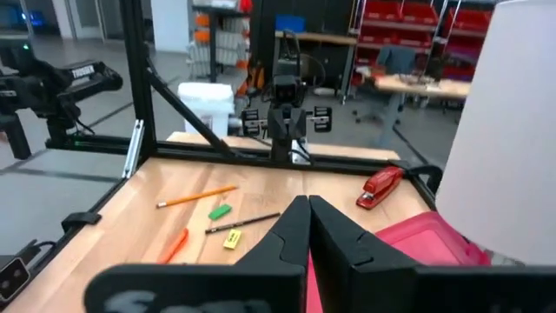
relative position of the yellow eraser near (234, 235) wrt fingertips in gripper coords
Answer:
left 9.6 cm / down 26.5 cm / forward 34.9 cm
